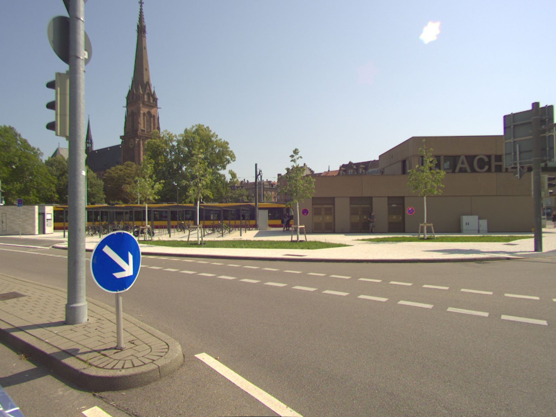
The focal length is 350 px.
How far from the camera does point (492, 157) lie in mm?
28337

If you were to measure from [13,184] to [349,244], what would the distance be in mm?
75712

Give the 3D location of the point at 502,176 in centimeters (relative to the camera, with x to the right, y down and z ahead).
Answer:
(1758, -242, 2824)

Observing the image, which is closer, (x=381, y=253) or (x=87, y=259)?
(x=87, y=259)

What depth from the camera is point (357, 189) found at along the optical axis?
28.1 meters

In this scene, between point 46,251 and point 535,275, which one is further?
point 46,251

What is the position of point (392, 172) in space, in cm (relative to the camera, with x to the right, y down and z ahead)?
(1067, -331, 3303)

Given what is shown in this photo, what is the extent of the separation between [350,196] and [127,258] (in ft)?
63.1

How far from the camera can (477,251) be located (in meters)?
14.2

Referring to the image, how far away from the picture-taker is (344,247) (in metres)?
17.1

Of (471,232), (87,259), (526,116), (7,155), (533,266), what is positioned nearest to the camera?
(533,266)

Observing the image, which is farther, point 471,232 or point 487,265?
point 471,232

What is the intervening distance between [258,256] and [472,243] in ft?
39.8

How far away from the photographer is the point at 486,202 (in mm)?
28234

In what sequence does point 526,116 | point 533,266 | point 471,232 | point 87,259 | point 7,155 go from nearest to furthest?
point 533,266 → point 87,259 → point 526,116 → point 471,232 → point 7,155

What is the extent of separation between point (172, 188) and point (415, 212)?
54642 millimetres

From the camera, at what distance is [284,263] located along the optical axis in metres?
11.3

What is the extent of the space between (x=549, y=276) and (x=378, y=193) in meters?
19.9

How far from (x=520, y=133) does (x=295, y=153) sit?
11022mm

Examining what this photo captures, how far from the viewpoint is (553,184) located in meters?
14.7

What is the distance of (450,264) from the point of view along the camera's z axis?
1103 cm

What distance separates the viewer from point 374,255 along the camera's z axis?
42.0 feet

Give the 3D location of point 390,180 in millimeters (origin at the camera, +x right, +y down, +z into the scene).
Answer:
(8932, -2137, 28148)
